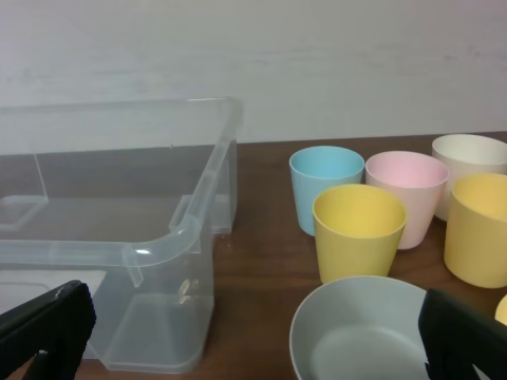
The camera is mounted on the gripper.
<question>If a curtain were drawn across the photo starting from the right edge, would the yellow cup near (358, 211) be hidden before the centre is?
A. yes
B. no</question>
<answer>A</answer>
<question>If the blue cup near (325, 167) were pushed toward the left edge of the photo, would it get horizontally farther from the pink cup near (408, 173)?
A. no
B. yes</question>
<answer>B</answer>
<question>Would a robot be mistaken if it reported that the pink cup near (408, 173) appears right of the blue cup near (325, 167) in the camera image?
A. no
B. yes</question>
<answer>A</answer>
